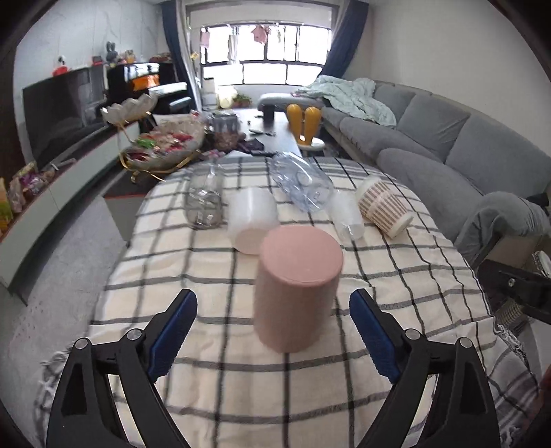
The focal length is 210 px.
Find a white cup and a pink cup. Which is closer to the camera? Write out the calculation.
White cup: at (253, 207), depth ≈ 25.3 cm
Pink cup: at (301, 258), depth ≈ 13.4 cm
Depths: 13.4 < 25.3
Closer to the camera: pink cup
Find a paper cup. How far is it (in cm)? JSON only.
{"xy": [379, 206], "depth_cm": 29.4}
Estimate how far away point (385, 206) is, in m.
0.29
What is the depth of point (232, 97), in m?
3.84
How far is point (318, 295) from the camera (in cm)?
12.7
